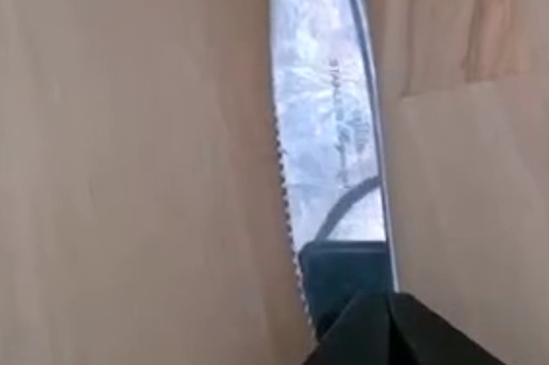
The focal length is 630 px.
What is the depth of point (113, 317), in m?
0.11
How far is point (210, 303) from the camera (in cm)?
10.7
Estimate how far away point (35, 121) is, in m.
0.11
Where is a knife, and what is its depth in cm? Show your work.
Position in the image: (326, 103)
Opposite edges: (275, 101), (375, 91)
Size in the image = √((375 − 275)² + (101 − 91)²) = 100 px
Actual size ≈ 1.7 cm
Distance from the camera = focal length × actual size / size in the image = 630 × 1.7 / 100 = 10.7 cm
